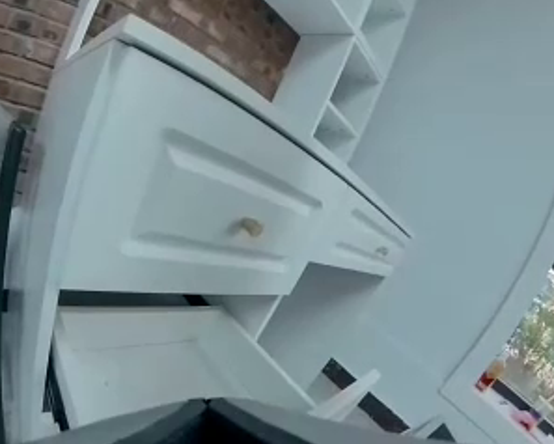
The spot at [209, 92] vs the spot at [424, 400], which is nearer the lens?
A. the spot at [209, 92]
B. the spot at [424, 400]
A. the spot at [209, 92]

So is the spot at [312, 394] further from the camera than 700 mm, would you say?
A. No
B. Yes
B. Yes

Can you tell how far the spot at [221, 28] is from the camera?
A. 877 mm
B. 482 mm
A. 877 mm

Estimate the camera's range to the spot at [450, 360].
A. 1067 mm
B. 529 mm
A. 1067 mm

